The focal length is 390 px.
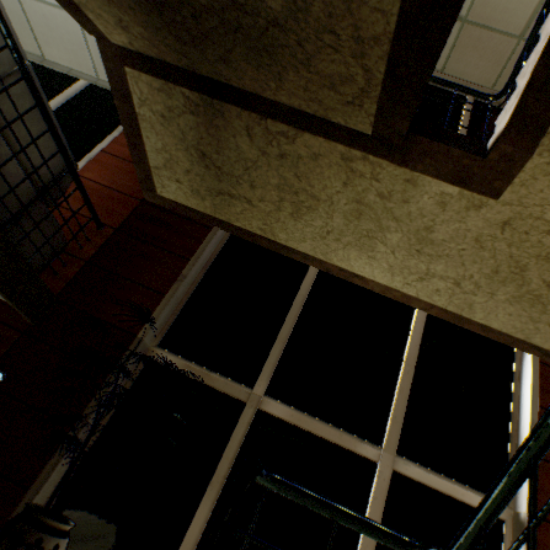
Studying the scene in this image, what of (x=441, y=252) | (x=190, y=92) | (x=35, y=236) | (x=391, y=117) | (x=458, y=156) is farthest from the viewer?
(x=35, y=236)

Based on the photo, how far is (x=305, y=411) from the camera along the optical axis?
4060 millimetres

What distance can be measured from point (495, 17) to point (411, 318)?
545 centimetres

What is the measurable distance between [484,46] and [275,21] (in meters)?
6.45

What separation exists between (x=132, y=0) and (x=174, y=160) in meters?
1.89

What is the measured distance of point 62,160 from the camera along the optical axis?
3.94 meters

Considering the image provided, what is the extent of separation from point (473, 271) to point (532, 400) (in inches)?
63.1

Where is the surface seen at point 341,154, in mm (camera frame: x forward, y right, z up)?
(3163, 559, 1012)

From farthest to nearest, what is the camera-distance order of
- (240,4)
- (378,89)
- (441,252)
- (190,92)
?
(441,252), (190,92), (378,89), (240,4)

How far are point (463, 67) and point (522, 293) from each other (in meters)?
5.37

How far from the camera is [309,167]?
344 centimetres

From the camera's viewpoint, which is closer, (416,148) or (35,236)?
(416,148)

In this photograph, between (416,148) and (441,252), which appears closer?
(416,148)

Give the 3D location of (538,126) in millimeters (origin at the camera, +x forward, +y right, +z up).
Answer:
(2394, 1750, 990)

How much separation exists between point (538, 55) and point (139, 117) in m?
3.40

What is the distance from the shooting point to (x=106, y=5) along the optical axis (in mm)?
2569

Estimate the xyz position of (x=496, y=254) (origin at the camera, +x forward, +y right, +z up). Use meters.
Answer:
(3.31, 1.96, 0.19)

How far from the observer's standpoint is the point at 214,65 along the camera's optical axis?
278cm

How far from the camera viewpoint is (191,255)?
15.4ft

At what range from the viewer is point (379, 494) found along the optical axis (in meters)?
3.68

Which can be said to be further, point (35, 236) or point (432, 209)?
point (35, 236)

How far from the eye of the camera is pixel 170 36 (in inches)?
103

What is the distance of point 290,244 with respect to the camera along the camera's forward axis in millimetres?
4516
